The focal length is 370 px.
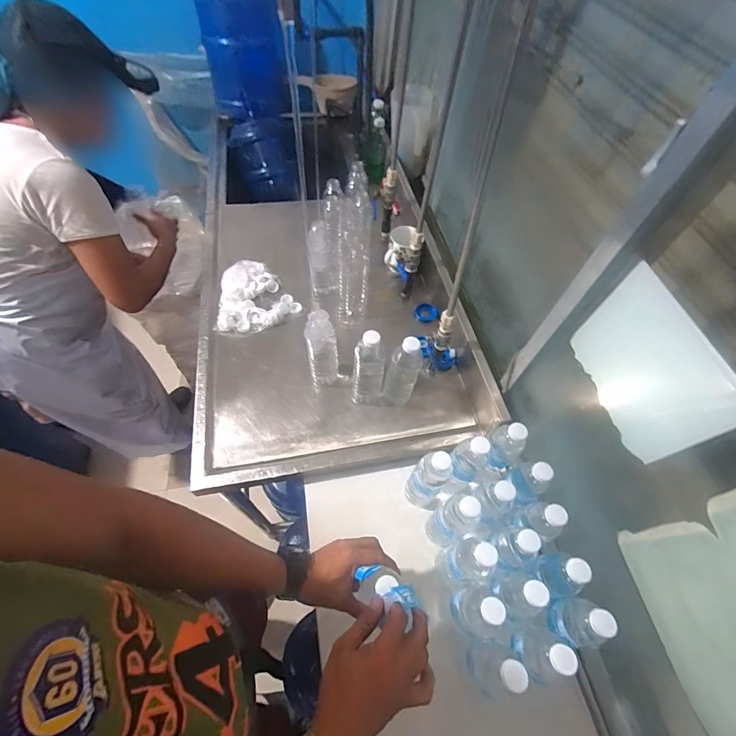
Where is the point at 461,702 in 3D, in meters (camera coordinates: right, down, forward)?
(0.157, 0.561, 0.616)

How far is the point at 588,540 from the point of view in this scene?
0.57m

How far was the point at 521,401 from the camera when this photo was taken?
728 mm

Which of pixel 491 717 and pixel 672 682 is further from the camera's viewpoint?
pixel 672 682

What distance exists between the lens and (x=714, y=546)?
15.52 inches

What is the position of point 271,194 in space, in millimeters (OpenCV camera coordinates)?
(-359, -647, 1366)

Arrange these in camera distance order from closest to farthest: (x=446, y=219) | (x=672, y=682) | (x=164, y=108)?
(x=672, y=682)
(x=446, y=219)
(x=164, y=108)

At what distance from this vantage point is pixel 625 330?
49.0cm

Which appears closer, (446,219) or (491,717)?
(491,717)

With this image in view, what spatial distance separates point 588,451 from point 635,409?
14.8cm

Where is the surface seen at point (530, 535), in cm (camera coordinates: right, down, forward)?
(24.2, 24.9, 54.6)

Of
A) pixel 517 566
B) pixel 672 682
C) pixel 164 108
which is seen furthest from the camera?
pixel 164 108

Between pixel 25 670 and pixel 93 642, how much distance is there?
47 mm

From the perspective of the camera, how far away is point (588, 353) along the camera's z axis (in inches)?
21.54

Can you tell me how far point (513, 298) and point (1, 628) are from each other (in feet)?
2.83

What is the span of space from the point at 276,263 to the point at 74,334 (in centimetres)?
51.9

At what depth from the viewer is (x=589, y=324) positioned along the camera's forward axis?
1.770 ft

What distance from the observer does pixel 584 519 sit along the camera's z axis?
585 mm

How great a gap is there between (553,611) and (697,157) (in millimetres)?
611

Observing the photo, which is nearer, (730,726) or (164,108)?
(730,726)

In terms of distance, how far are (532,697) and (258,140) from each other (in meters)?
1.56

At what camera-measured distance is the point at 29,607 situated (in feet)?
0.70

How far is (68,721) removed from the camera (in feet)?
0.68
